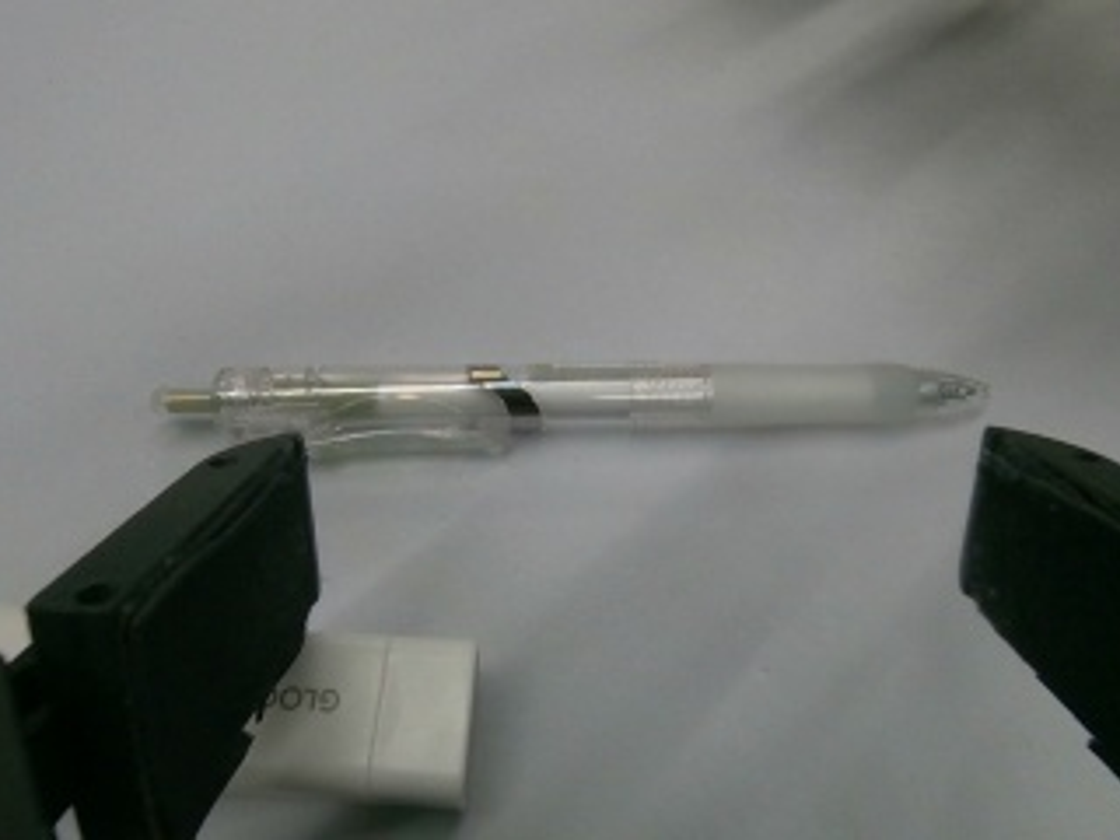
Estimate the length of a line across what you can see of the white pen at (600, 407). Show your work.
Real size ~ 15.4 cm
Opposite edges: (169, 414), (985, 402)
Size in the image = sqrt((985 - 169)**2 + (414 - 402)**2) = 816 px
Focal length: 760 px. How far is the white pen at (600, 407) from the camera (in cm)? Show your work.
Depth = focal length * real size / size in the image = 760 * 15.4 / 816 = 14.3 cm
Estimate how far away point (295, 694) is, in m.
0.10
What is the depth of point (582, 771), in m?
0.11
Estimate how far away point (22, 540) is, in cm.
12.5
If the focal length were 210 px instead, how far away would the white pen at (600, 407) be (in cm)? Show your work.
Depth = focal length * real size / size in the image = 210 * 15.4 / 816 = 4.0 cm
